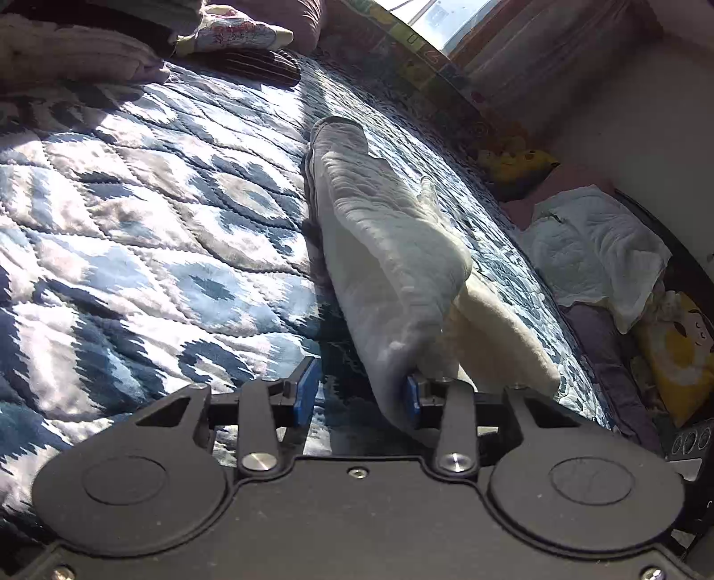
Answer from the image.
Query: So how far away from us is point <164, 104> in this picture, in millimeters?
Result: 227
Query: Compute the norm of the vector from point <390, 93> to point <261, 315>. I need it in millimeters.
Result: 1779
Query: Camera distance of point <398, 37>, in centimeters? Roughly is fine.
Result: 136
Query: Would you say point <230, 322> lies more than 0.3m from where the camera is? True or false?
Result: false
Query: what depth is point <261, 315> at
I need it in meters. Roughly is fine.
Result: 0.17
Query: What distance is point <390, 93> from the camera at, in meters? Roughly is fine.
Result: 1.58
